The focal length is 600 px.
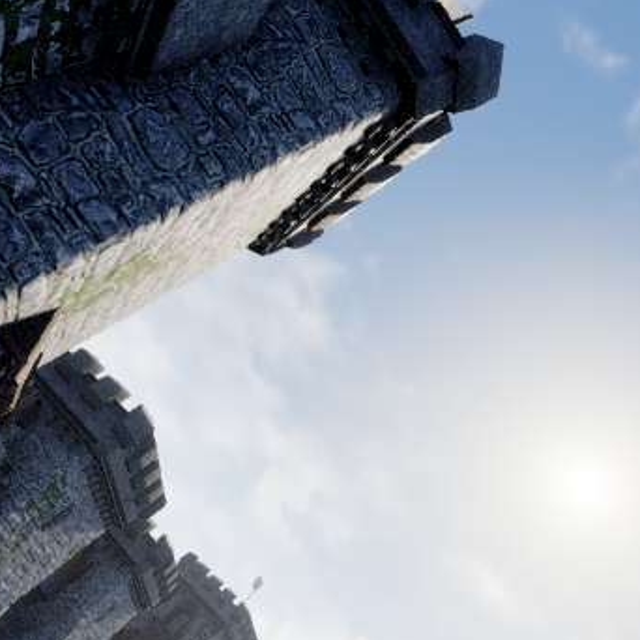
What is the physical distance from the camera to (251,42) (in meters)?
12.8

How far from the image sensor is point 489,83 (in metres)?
15.7

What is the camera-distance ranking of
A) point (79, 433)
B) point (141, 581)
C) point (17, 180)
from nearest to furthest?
1. point (17, 180)
2. point (79, 433)
3. point (141, 581)

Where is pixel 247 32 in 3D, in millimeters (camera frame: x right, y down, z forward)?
(-1452, -5854, 12256)

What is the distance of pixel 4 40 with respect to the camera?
8.94 m

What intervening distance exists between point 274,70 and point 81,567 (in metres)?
45.8

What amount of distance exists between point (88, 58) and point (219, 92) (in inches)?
98.5

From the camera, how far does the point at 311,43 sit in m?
13.7

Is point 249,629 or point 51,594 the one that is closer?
point 51,594

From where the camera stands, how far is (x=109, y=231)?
1038 cm

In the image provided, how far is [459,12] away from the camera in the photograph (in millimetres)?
19776

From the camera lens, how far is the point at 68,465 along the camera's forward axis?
104 feet

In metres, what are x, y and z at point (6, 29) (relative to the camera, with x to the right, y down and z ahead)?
(-4.48, -4.18, 8.75)

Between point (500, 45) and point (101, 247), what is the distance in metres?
11.4

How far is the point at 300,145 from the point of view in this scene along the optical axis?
42.2 feet

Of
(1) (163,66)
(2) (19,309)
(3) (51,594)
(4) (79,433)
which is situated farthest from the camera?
(3) (51,594)

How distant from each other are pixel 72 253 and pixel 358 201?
44.7 ft

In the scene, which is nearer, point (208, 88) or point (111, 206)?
point (111, 206)

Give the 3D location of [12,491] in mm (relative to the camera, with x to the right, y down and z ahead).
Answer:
(-15404, 8573, 30540)

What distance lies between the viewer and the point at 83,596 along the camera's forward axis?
4596 centimetres

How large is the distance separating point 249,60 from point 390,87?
3.68 m

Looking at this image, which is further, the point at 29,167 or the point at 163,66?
the point at 163,66

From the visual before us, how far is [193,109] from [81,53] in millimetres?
2156
